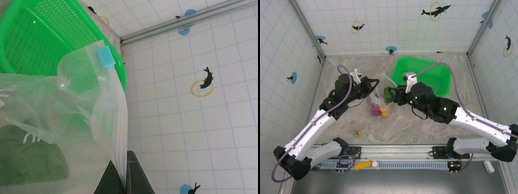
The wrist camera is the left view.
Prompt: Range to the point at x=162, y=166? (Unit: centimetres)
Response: about 77.9 cm

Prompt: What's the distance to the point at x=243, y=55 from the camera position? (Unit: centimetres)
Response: about 73.1 cm

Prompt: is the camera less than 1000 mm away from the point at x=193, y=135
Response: yes

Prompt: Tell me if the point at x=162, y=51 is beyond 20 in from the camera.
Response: yes

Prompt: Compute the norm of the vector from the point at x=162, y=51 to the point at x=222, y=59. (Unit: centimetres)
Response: about 24.0 cm

